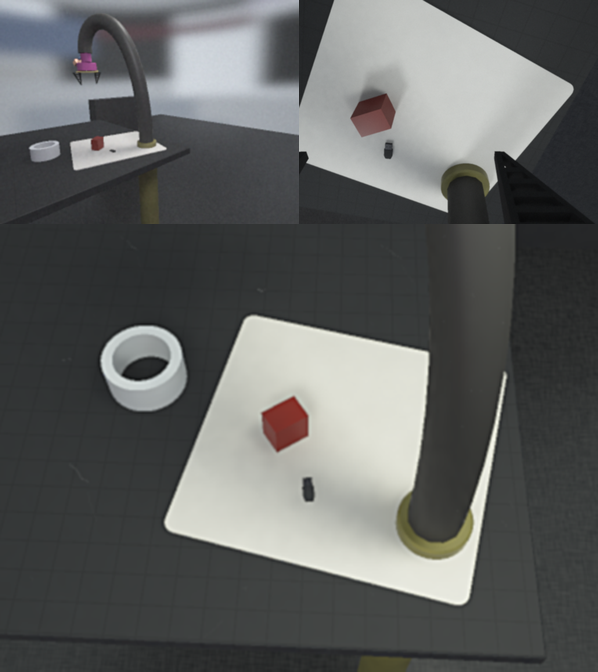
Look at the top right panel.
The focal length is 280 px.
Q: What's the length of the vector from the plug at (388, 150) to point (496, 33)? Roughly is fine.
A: 260 millimeters
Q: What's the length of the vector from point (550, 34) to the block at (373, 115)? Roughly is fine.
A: 274 millimeters
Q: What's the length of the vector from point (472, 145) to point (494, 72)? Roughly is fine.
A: 138 millimeters
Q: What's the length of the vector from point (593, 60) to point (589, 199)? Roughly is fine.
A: 1783 millimeters
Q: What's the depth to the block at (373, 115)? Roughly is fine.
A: 392 millimeters
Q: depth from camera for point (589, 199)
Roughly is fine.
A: 1889 millimeters
